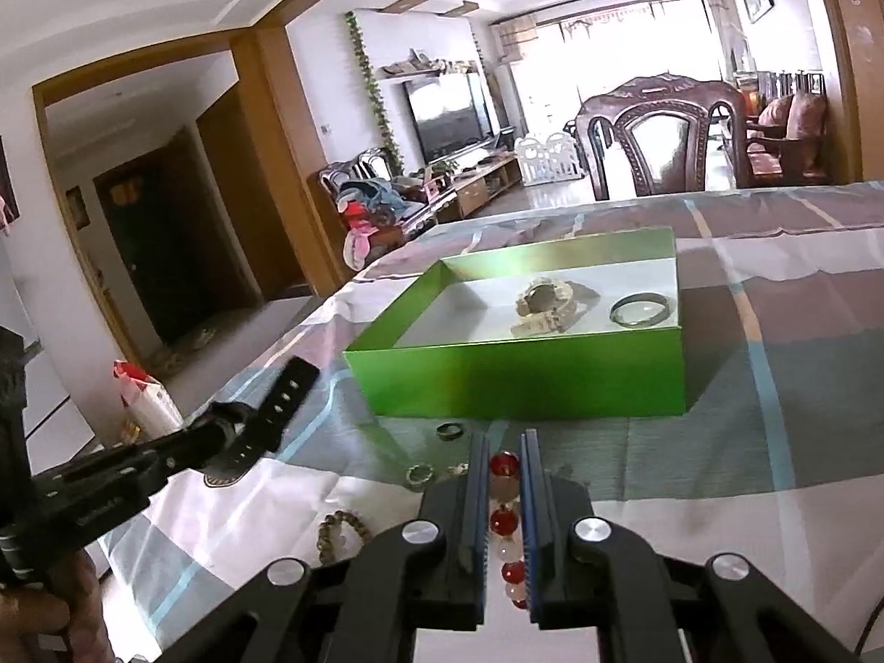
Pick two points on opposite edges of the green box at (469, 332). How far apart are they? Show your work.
Actual size ≈ 30.3 cm
Endpoints: (355, 340), (679, 320)
Size in the image = √((679 - 355)² + (340 - 320)²) = 325 px
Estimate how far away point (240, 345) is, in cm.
310.8
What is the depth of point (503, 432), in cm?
34.0
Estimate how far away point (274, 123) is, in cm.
278.1
